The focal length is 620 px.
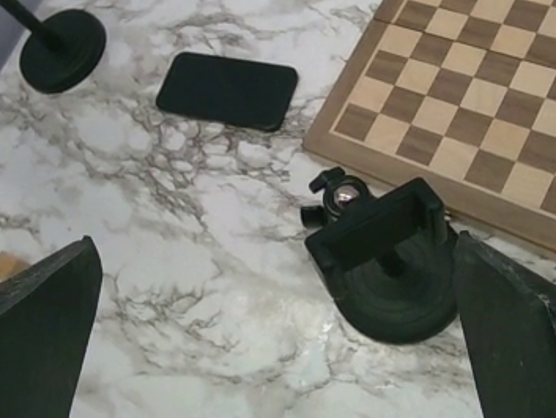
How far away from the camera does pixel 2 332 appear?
10.4 centimetres

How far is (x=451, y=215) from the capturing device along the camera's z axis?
497 mm

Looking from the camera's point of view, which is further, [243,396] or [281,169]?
[281,169]

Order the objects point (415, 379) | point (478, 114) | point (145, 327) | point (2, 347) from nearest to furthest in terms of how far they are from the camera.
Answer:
point (2, 347)
point (415, 379)
point (478, 114)
point (145, 327)

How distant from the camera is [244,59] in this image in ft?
2.102

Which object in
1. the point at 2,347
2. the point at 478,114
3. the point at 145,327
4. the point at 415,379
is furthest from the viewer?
the point at 145,327

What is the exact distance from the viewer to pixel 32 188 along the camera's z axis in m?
0.678

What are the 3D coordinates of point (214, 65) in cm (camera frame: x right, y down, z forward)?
(-6.6, -15.0, 64.3)

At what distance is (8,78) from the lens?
75.8cm

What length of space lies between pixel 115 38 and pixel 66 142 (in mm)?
137

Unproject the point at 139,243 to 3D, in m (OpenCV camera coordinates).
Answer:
(-0.133, 0.033, 0.603)

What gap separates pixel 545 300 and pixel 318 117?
465 mm

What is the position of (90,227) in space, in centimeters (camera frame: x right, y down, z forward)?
(-18.8, 1.8, 63.0)

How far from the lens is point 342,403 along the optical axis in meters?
0.484

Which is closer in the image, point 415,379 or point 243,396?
point 415,379

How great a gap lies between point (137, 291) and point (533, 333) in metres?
0.518

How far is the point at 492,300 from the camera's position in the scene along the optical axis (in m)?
0.119

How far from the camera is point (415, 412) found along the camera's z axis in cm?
46.3

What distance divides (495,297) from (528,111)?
41.5cm

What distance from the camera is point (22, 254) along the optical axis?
647mm

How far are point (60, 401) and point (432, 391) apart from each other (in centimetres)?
38.3

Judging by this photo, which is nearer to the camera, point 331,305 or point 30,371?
point 30,371
